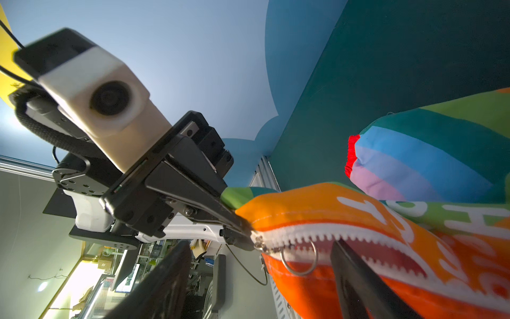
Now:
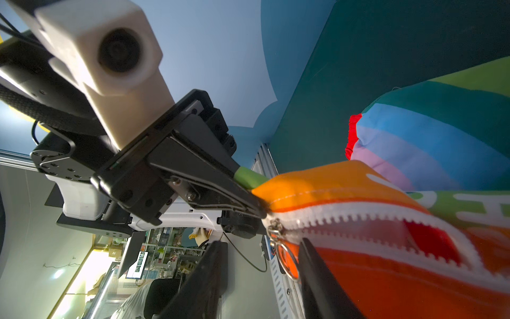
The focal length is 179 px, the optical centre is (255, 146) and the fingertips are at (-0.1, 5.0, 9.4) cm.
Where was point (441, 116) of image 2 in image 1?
[431, 140]
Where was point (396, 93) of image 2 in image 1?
[391, 117]
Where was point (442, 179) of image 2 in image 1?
[432, 196]
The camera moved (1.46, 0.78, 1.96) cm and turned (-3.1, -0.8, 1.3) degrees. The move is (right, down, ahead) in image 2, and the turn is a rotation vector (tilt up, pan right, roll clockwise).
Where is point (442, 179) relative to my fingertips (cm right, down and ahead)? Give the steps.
In image 1: (432, 196)
Lens distortion: small
Corrected for the turn = (432, 196) rotated by (3.1, 0.8, -1.3) degrees = (436, 182)
Parallax in x = 436 - 442 = -6 px, too small to triangulate
Depth: about 18.1 cm
Right of the camera: about 19.0 cm
Down from the camera: about 3.1 cm
Offset = (right, down, depth) - fingertips = (19.0, 3.1, 18.1) - (-0.1, 5.0, 9.4) = (19.1, -1.9, 8.7) cm
If I closed now, would that point be between the fingertips? no
